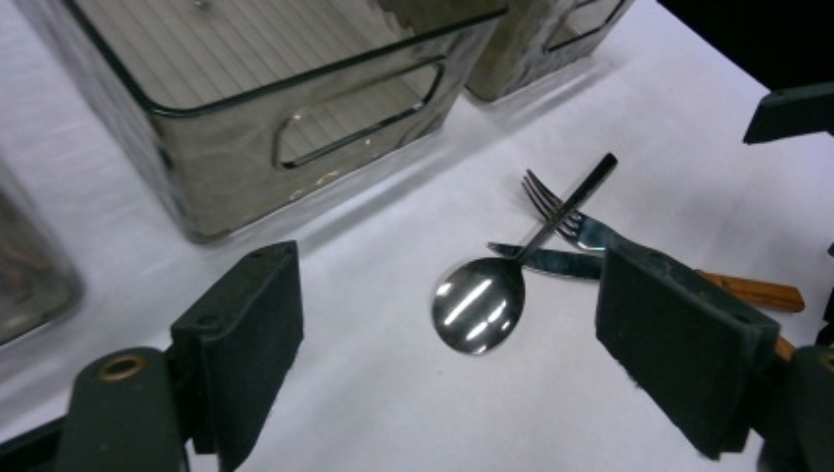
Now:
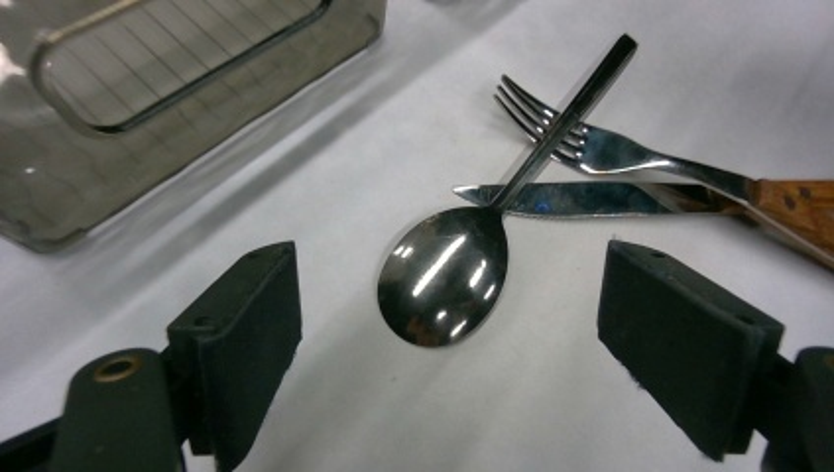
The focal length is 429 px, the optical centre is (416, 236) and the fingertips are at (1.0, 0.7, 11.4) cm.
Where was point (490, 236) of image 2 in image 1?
[514, 280]
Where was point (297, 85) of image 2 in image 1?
[385, 151]
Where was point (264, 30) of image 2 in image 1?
[384, 114]
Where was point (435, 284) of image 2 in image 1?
[471, 310]
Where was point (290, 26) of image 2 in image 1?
[399, 113]
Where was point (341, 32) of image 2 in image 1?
[422, 121]
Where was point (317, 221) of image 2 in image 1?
[391, 251]
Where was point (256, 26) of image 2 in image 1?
[380, 111]
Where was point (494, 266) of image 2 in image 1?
[513, 303]
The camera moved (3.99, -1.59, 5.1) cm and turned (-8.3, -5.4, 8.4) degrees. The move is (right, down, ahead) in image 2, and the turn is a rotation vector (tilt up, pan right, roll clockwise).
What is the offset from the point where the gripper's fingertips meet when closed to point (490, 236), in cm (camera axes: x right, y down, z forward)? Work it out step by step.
In image 1: (514, 280)
Lens distortion: small
With the camera's turn undone = (514, 280) rotated by (8.3, 5.4, -8.4) degrees = (558, 200)
Parallax in x = 558 - 490 = 68 px
Pixels from centre = 558 - 416 = 142 px
Depth = (focal length · move right - pixels from centre · move ahead) / parallax = (429 · 3.99 - 142 · 5.1) / 68 = (1711.71 - 724.2) / 68 = 987.51 / 68 = 14.5 cm
Right of the camera = (x - centre x) · depth / focal length = (490 - 416) · 14.5 / 429 = 2.5 cm
Down from the camera = (y - centre y) · depth / focal length = (236 - 236) · 14.5 / 429 = 0.0 cm
From the fingertips = (right, down, depth) - fingertips = (2.5, 0.0, 14.5) - (1.0, 0.7, 11.4) = (1.5, -0.7, 3.1) cm
Would closing now pinch that exact spot? no
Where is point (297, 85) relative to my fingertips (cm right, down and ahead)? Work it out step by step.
In image 1: (385, 151)
Lens distortion: small
With the camera's turn undone = (385, 151) rotated by (8.3, 5.4, -8.4) degrees = (408, 87)
Parallax in x = 408 - 297 = 111 px
Pixels from centre = 408 - 416 = -8 px
Depth = (focal length · move right - pixels from centre · move ahead) / parallax = (429 · 3.99 - (-8) · 5.1) / 111 = (1711.71 - (-40.8)) / 111 = 1752.51 / 111 = 15.8 cm
Right of the camera = (x - centre x) · depth / focal length = (297 - 416) · 15.8 / 429 = -4.4 cm
Down from the camera = (y - centre y) · depth / focal length = (85 - 236) · 15.8 / 429 = -5.6 cm
From the fingertips = (right, down, depth) - fingertips = (-4.4, -5.6, 15.8) - (1.0, 0.7, 11.4) = (-5.4, -6.3, 4.4) cm
Would closing now pinch that exact spot? no
